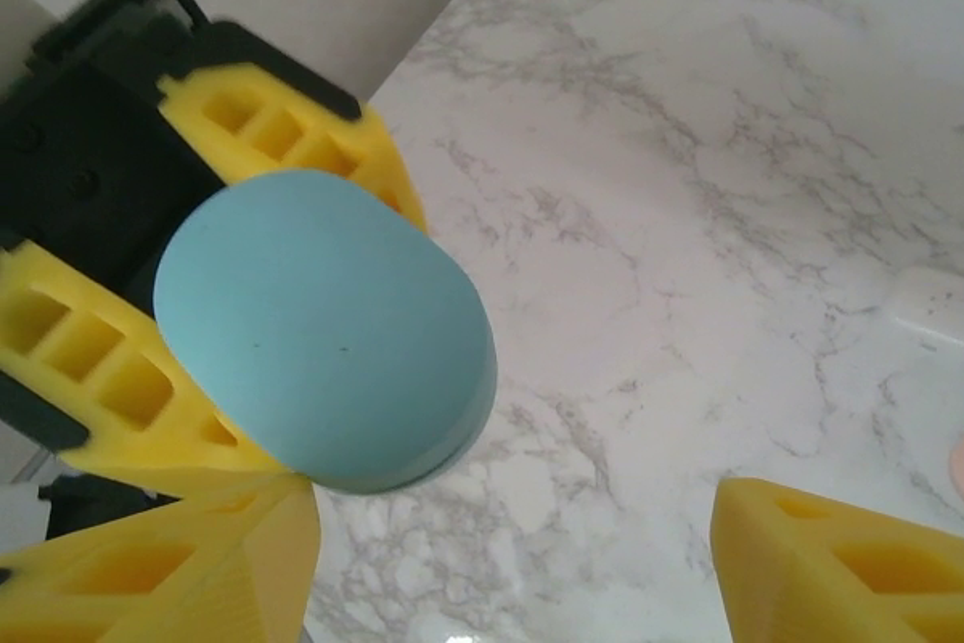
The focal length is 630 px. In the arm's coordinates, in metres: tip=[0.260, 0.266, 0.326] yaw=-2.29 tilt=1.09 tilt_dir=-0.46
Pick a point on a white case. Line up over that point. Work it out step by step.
White case: at (951, 306)
Going straight down, the gripper lands at: (775, 612)
Offset right in the image ≈ 0.126 m
Offset up in the image ≈ 0.142 m
Image right, in the arm's axes = (cos(yaw), sin(yaw)) = (cos(-2.29), sin(-2.29)) = (-0.659, -0.752)
Image up, in the arm's axes = (-sin(yaw), cos(yaw)) = (0.752, -0.659)
Move = offset right × image right + offset up × image up = 0.126 × (-0.659, -0.752) + 0.142 × (0.752, -0.659) = (0.024, -0.188) m
New position = tip + move = (0.260, 0.266) + (0.024, -0.188) = (0.284, 0.078) m
Length of the move = √(0.024² + (-0.188)²) = 0.190 m
Lined up already (within 0.02 m)? 0.190 ≥ 0.02, so no
